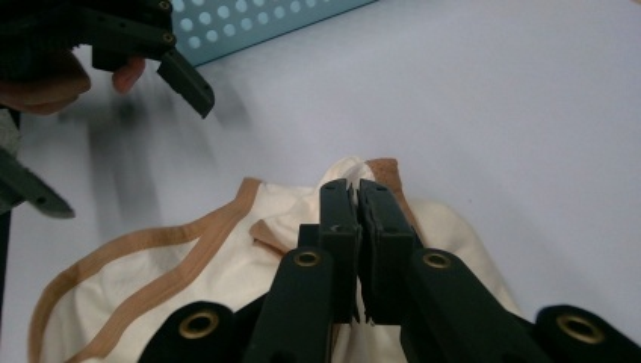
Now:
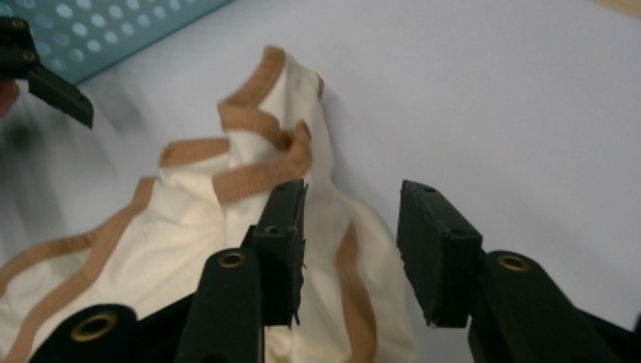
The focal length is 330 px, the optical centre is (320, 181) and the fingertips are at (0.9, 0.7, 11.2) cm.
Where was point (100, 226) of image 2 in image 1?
[198, 221]
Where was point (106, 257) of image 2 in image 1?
[208, 259]
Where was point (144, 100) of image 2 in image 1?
[250, 96]
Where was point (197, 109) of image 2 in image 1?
[303, 114]
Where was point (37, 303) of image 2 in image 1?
[132, 293]
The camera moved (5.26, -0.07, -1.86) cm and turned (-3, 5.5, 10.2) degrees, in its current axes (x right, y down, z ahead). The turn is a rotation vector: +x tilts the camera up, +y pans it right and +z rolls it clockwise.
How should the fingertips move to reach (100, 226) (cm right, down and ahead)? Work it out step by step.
In image 1: (198, 221)
Lens distortion: small
Without the rotation = (198, 221) rotated by (3, -5.5, -10.2) degrees = (170, 229)
Shift in x = 170 - 100 = 70 px
Pixels from centre = 170 - 320 = -150 px
Depth = (focal length * move right - pixels from centre * move ahead) / shift = (330 * 5.26 - (-150) * (-1.86)) / 70 = (1735.8 - 279) / 70 = 1456.8 / 70 = 20.8 cm
Right of the camera: about -14.0 cm
Down from the camera: about 2.9 cm
Offset = (right, down, depth) - fingertips = (-14.0, 2.9, 20.8) - (0.9, 0.7, 11.2) = (-14.9, 2.2, 9.6) cm
Would the fingertips close on that exact spot? no
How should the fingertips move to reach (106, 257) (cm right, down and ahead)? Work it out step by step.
In image 1: (208, 259)
Lens distortion: small
Without the rotation = (208, 259) rotated by (3, -5.5, -10.2) degrees = (188, 265)
Shift in x = 188 - 106 = 82 px
Pixels from centre = 188 - 320 = -132 px
Depth = (focal length * move right - pixels from centre * move ahead) / shift = (330 * 5.26 - (-132) * (-1.86)) / 82 = (1735.8 - 245.52) / 82 = 1490.28 / 82 = 18.2 cm
Right of the camera = (x - centre x) * depth / focal length = (106 - 320) * 18.2 / 330 = -11.8 cm
Down from the camera = (y - centre y) * depth / focal length = (257 - 181) * 18.2 / 330 = 4.2 cm
Offset = (right, down, depth) - fingertips = (-11.8, 4.2, 18.2) - (0.9, 0.7, 11.2) = (-12.7, 3.5, 7.0) cm
Would the fingertips close on that exact spot? no
